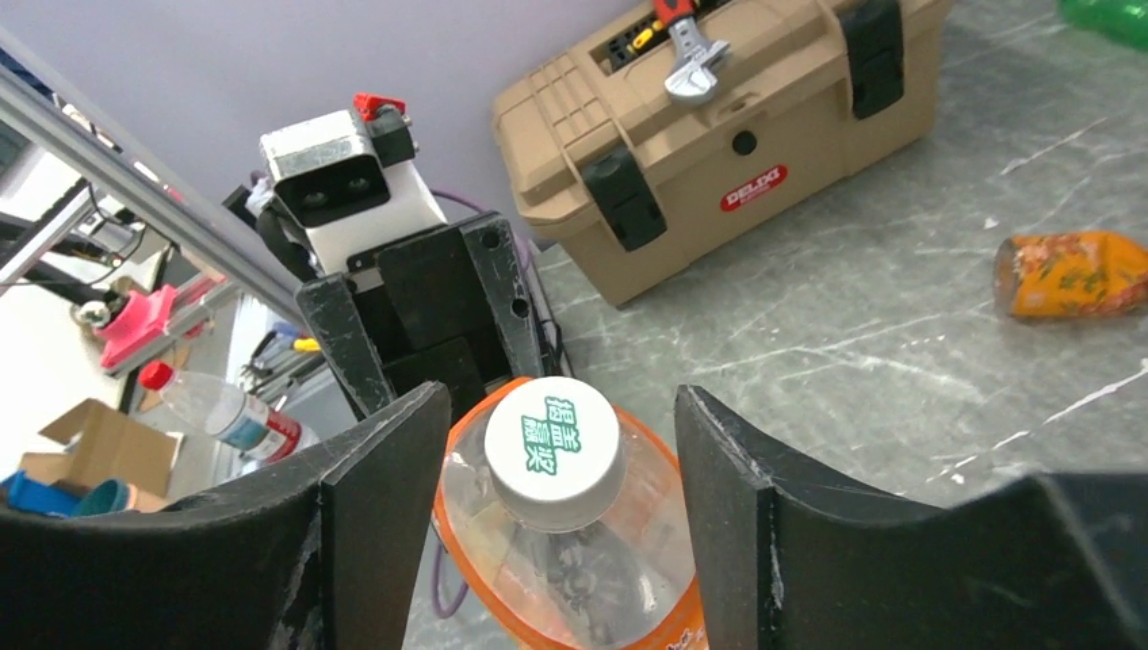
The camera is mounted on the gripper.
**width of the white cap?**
That'd be about 28 mm.

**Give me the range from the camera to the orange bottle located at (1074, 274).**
439 mm.

